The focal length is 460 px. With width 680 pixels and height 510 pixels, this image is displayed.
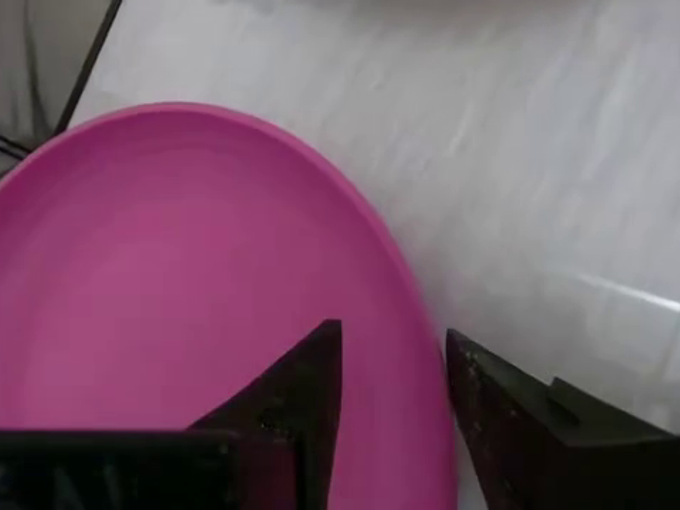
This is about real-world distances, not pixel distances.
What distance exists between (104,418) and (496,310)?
0.471ft

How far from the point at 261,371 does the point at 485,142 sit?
0.333 feet

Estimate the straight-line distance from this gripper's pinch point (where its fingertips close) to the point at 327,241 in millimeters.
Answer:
45

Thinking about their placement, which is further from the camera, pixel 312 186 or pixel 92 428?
pixel 92 428

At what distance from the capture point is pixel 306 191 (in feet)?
0.480

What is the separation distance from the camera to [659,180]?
11.9 cm

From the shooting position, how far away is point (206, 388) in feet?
0.515

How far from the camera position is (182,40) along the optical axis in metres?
0.198

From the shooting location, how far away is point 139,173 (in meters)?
0.170

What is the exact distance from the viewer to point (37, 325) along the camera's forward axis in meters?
0.181

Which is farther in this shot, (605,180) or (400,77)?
(400,77)

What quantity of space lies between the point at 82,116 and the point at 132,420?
143 mm

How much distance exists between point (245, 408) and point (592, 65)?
0.436 feet

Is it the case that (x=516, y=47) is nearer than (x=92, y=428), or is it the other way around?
(x=516, y=47)

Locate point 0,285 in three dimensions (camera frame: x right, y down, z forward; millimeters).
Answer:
(-135, 12, 181)

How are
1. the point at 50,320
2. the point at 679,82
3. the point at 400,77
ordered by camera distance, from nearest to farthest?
the point at 679,82 → the point at 400,77 → the point at 50,320

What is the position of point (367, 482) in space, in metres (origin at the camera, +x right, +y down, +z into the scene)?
(0.008, 0.065, 0.131)

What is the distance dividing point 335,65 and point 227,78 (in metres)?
0.048

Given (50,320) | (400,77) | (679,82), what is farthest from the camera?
(50,320)

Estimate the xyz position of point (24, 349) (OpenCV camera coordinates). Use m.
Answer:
(-0.125, 0.037, 0.181)

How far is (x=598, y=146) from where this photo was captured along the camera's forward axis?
0.127 meters

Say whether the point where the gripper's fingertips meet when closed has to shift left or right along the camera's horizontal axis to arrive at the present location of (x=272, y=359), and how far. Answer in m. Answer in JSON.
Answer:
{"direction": "left", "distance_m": 0.033}

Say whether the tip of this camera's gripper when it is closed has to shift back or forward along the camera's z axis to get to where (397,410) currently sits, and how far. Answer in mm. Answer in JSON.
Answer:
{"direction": "forward", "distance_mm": 20}

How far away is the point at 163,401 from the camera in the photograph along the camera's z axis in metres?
0.162

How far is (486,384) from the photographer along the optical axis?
79 mm

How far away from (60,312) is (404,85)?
0.156 metres

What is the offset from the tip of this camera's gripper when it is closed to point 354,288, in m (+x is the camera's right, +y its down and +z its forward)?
(-0.007, -0.009, 0.031)
